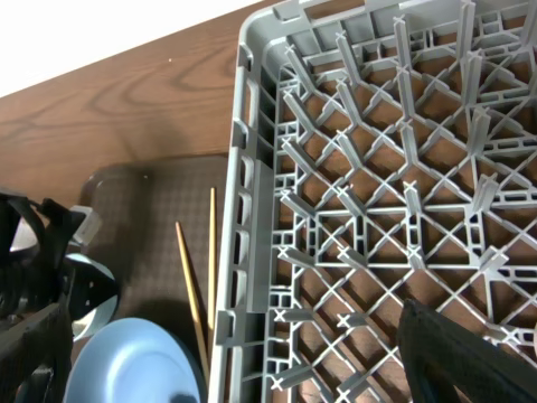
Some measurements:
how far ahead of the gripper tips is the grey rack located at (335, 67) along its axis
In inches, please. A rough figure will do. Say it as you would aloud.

sixteen inches

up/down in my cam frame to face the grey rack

up

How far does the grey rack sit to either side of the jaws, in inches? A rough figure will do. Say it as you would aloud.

right: five inches

